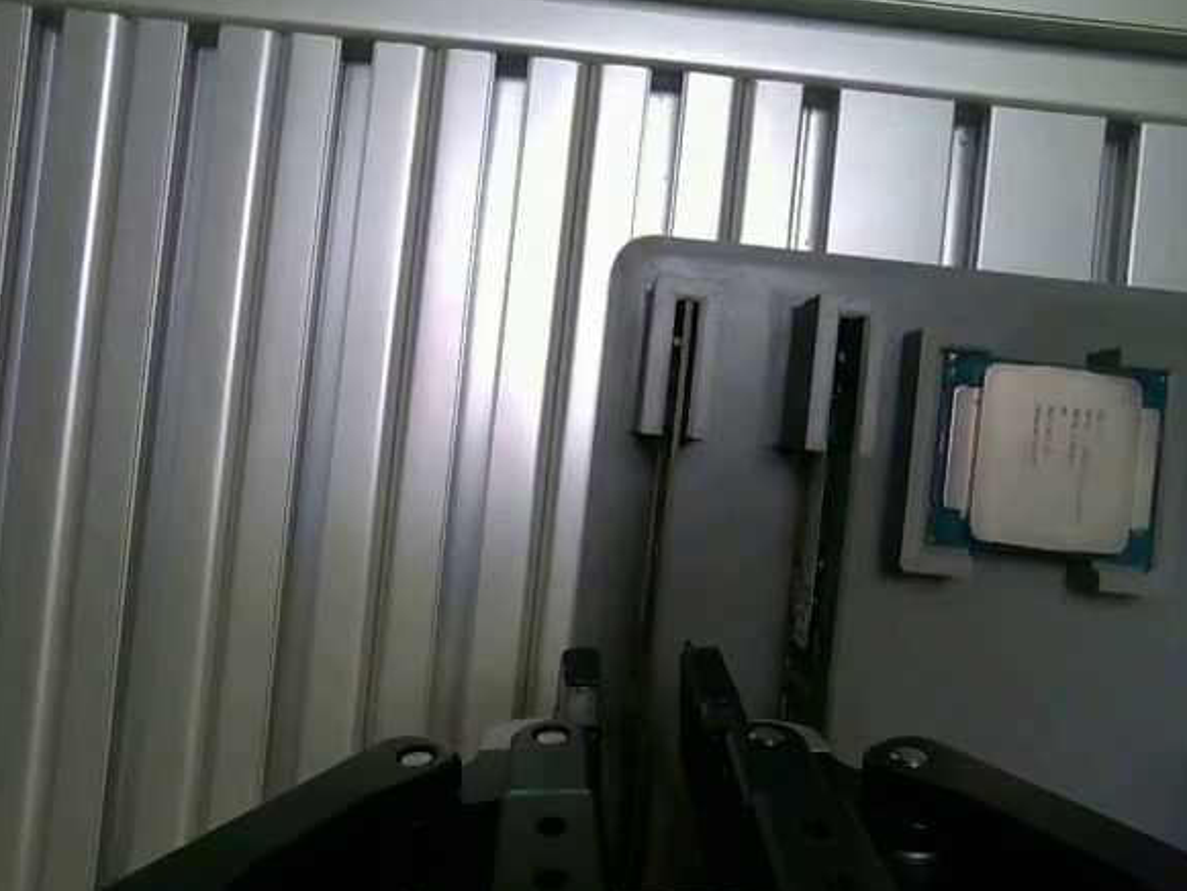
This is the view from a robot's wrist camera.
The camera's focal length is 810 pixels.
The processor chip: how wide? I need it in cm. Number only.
3.9
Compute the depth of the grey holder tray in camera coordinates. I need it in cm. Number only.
19.6
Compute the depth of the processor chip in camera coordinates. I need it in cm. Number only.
18.4
